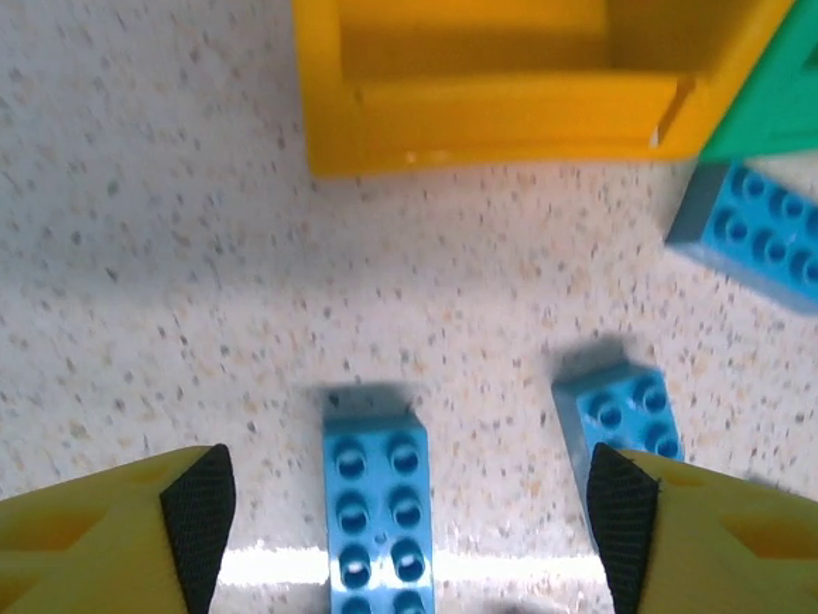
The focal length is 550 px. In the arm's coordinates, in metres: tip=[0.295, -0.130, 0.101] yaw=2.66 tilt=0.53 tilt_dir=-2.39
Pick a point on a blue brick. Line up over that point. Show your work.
Blue brick: at (377, 457)
Going straight down, the gripper lands at: (360, 383)
Offset right in the picture: about 0.003 m
Offset up in the picture: about -0.020 m
Picture right, in the arm's axes = (cos(yaw), sin(yaw)) = (cos(2.66), sin(2.66)) = (-0.886, 0.463)
Picture up, in the arm's axes = (-sin(yaw), cos(yaw)) = (-0.463, -0.886)
Move = offset right * picture right + offset up * picture up = 0.003 * (-0.886, 0.463) + (-0.020) * (-0.463, -0.886) = (0.007, 0.019) m
Goal = tip + move = (0.295, -0.130) + (0.007, 0.019) = (0.302, -0.111) m
Distance to move = sqrt(0.007^2 + 0.019^2) = 0.02025 m
Lined up already (within 0.02 m)? 0.02025 >= 0.02, so no
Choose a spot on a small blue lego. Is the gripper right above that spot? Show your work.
Small blue lego: at (616, 405)
Going straight down, the gripper lands at: (360, 383)
Offset right in the picture: about 0.078 m
Offset up in the picture: about -0.004 m
Picture right, in the arm's axes = (cos(yaw), sin(yaw)) = (cos(2.66), sin(2.66)) = (-0.886, 0.463)
Picture up, in the arm's axes = (-sin(yaw), cos(yaw)) = (-0.463, -0.886)
Move = offset right * picture right + offset up * picture up = 0.078 * (-0.886, 0.463) + (-0.004) * (-0.463, -0.886) = (-0.067, 0.040) m
Goal = tip + move = (0.295, -0.130) + (-0.067, 0.040) = (0.228, -0.090) m
Distance to move = sqrt((-0.067)^2 + 0.040^2) = 0.078 m
Lined up (within 0.02 m)? 0.078 >= 0.02, so no
